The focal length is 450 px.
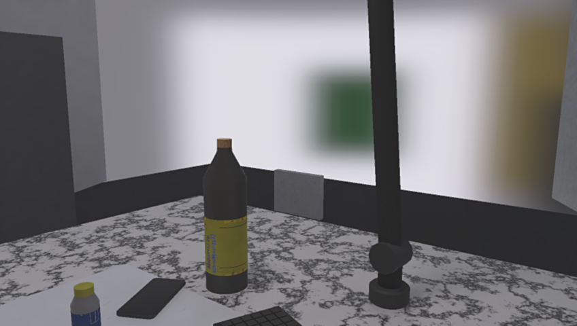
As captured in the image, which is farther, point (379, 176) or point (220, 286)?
point (220, 286)

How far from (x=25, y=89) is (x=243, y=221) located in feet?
7.163

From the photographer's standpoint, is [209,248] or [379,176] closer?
[379,176]

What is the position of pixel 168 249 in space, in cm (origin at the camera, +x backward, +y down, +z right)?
(-114.4, 22.3, -30.9)

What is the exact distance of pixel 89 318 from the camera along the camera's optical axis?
711 millimetres

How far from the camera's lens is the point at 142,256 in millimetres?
1098

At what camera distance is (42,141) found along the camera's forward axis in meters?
2.601

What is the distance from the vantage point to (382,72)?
80.1cm

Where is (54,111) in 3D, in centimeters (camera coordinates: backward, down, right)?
(-263.8, -30.9, -138.6)

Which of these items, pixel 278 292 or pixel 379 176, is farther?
pixel 278 292

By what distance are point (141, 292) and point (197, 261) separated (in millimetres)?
196

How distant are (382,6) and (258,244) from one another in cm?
68.0

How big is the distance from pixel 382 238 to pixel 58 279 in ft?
2.284

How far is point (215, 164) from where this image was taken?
0.874m

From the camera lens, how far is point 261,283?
949 mm

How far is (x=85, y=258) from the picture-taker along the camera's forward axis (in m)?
1.082

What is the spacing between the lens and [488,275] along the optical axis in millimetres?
997

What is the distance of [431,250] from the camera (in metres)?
1.145

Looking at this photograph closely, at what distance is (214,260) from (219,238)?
4.9 centimetres

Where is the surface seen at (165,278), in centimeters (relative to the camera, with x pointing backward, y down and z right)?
(-94.9, 24.7, -26.2)

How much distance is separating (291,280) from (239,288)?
0.121 metres
